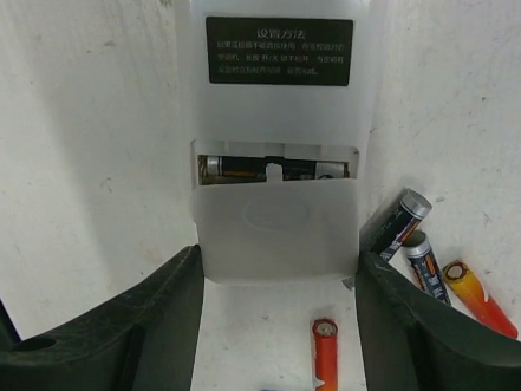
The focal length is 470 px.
So how long's the small dark label in inches?

1.4 inches

If I'm looking through this camera, how far away is the small dark label in inches?

4.7 inches

How far should the jaws open to grab the small dark label in inches?

0.6 inches

